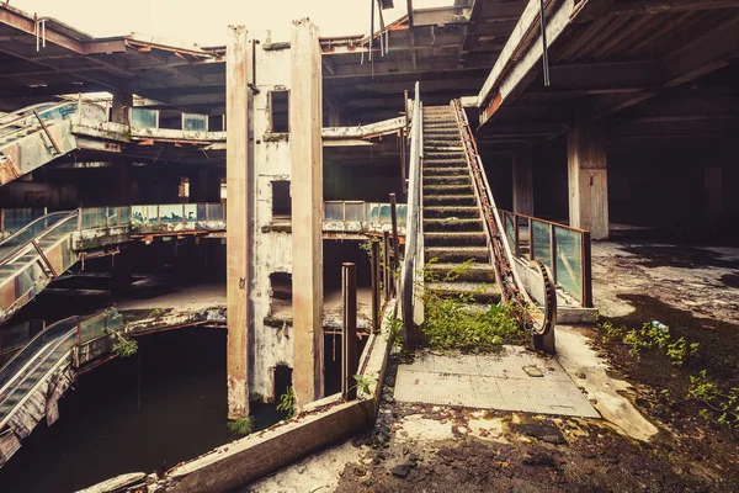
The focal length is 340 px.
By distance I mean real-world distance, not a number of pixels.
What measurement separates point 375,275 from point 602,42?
5.93m

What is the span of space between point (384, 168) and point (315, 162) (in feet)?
23.1

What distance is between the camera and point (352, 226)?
14.8m

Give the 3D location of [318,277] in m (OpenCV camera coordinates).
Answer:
(-2.24, 1.38, 14.98)

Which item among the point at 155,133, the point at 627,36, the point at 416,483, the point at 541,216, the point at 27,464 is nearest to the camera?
the point at 416,483

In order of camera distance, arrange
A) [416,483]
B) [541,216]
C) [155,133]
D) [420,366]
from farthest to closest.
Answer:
[541,216] > [155,133] > [420,366] > [416,483]

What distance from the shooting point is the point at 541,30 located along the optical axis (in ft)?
18.6

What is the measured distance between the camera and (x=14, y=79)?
1848cm

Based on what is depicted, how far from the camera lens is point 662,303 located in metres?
5.81

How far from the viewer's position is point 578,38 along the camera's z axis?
5758 mm

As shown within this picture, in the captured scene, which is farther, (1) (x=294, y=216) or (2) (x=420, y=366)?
(1) (x=294, y=216)

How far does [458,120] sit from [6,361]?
15.7 m

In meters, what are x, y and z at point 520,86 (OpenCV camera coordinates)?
(3.28, -3.47, 7.44)

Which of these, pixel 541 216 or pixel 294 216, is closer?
pixel 294 216

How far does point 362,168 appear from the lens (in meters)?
21.3

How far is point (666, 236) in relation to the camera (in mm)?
13742

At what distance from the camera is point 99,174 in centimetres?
2077

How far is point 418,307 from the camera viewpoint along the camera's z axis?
14.8ft

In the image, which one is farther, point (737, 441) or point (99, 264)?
point (99, 264)

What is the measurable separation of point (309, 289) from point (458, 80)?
14200mm

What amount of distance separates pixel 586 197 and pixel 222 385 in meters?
16.3

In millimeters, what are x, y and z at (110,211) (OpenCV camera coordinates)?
(-10478, -1419, 13820)

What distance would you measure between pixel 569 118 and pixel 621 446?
1143 centimetres
